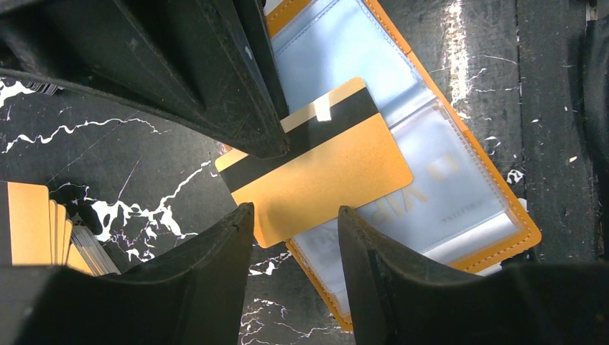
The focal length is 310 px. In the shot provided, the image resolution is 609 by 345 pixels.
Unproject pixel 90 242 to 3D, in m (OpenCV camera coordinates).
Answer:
(-0.138, 0.044, 0.203)

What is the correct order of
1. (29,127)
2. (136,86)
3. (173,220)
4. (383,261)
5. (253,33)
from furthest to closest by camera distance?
1. (29,127)
2. (173,220)
3. (253,33)
4. (136,86)
5. (383,261)

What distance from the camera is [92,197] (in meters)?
0.21

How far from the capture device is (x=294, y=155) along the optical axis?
15.1cm

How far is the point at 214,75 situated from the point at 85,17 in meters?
0.04

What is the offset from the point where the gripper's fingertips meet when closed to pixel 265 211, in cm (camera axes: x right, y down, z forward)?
(-1.5, 0.1, 1.1)

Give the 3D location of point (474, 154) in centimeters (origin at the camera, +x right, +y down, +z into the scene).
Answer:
(7.5, -0.9, 13.2)

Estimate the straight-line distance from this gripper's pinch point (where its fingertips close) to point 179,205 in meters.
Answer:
0.08

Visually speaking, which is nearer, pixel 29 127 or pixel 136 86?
pixel 136 86

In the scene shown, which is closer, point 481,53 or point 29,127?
point 481,53

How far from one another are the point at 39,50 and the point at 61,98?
0.14m

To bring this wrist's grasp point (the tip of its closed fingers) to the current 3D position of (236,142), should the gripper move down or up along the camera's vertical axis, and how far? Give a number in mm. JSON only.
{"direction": "up", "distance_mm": 30}

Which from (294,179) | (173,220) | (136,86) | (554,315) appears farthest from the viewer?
(173,220)

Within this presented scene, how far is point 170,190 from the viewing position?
188mm

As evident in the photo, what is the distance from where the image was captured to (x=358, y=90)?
139mm

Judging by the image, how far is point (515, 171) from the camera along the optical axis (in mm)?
136

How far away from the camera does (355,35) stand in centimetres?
14.1

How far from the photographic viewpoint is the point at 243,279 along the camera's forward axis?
122 mm

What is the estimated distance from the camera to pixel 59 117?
20.7 cm

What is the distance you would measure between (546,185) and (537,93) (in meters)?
0.04

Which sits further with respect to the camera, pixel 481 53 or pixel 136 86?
pixel 481 53

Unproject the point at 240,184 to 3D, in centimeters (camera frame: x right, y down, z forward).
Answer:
(-3.0, 0.5, 16.2)

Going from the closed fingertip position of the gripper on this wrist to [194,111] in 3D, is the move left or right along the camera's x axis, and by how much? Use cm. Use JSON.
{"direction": "left", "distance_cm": 3.5}

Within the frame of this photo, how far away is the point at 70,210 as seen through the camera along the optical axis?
21.2cm

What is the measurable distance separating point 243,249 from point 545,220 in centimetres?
13.8

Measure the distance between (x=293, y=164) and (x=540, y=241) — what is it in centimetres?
12.2
